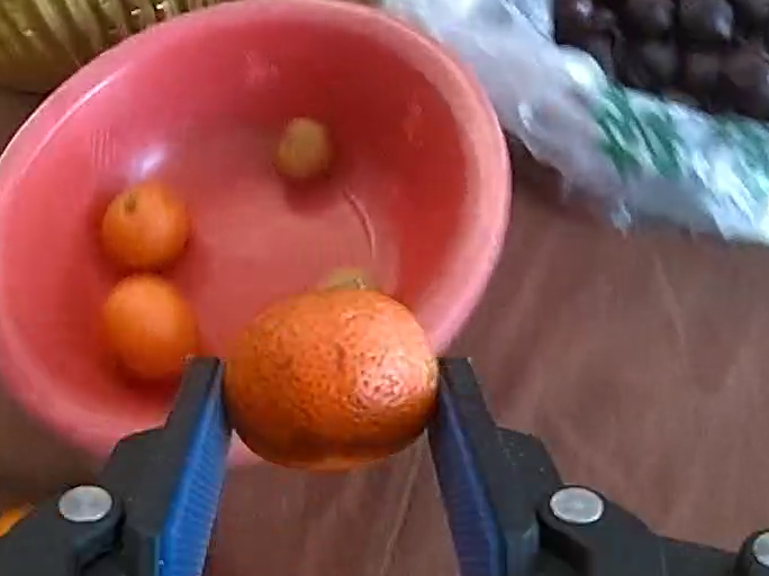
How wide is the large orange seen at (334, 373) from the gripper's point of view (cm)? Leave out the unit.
3.5
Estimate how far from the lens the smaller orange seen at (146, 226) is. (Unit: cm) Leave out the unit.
26.5
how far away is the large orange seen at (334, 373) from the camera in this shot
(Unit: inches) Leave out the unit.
4.2
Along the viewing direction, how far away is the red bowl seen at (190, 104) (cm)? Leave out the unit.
30.1
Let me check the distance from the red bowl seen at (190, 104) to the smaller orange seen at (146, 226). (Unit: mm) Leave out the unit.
65
